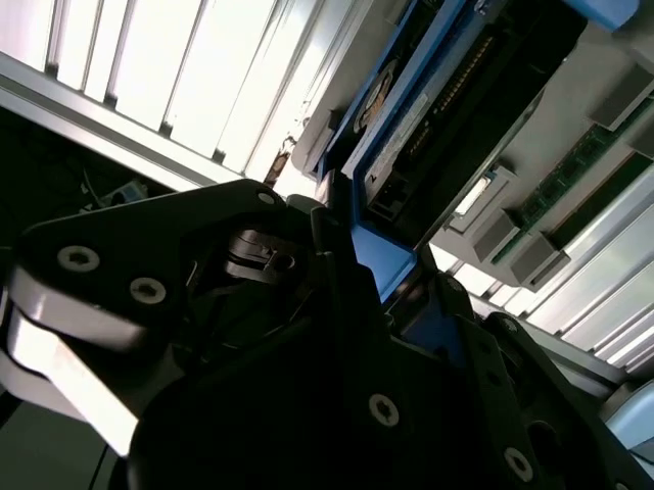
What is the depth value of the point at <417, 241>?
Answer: around 13.1 centimeters
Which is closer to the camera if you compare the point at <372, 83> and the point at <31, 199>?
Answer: the point at <372, 83>
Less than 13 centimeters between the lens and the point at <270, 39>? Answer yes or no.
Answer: no
